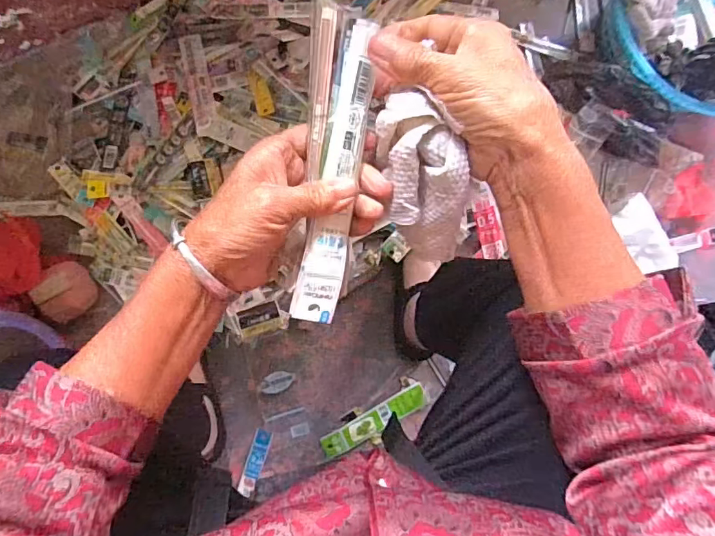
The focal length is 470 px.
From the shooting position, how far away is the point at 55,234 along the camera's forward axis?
0.684m

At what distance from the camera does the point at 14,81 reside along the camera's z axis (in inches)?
27.11

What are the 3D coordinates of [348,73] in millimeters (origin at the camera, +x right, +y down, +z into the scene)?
(-6, -114, 266)

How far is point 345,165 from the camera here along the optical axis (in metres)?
0.278

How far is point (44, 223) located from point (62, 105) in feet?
0.633

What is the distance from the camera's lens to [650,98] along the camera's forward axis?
0.765 m

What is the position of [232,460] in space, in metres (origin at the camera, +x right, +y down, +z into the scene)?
(-0.189, 0.283, 0.713)

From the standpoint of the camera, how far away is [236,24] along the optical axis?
0.715m

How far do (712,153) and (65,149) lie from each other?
1.102m

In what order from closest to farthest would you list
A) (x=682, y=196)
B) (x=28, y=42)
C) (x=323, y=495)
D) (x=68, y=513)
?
(x=68, y=513)
(x=323, y=495)
(x=28, y=42)
(x=682, y=196)

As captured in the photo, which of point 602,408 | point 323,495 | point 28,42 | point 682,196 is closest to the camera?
point 602,408

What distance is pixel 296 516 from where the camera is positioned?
0.897 ft

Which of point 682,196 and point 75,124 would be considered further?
point 682,196

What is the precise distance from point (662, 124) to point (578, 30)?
22.4 cm

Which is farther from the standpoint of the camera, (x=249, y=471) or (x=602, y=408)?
(x=249, y=471)

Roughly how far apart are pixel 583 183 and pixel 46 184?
740mm

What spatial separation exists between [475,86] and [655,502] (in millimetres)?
221

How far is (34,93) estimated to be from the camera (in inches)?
27.26

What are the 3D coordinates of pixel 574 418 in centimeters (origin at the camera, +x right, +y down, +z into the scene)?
(12.6, 8.7, 29.8)

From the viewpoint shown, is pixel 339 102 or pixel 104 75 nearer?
pixel 339 102

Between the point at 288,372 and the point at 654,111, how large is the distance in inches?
28.01

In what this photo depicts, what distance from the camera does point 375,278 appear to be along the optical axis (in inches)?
29.87

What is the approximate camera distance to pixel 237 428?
718 mm
